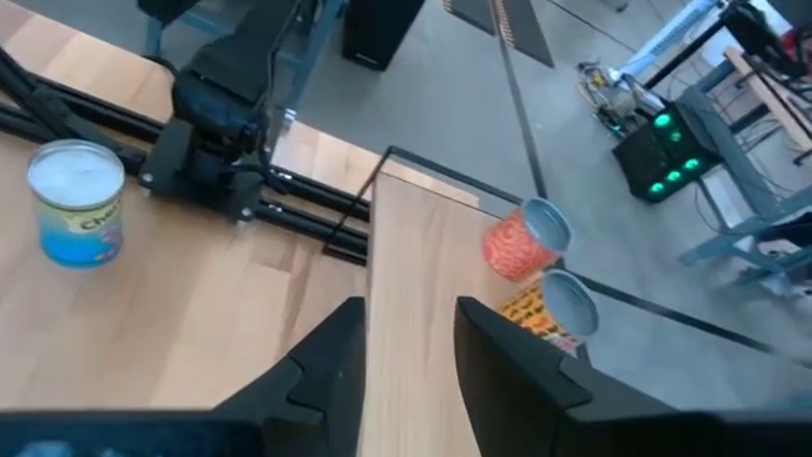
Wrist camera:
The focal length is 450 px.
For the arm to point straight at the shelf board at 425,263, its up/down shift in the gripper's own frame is 0.10 m down.
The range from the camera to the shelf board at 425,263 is 0.40 m.
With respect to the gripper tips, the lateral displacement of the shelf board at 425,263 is 0.04 m to the right.
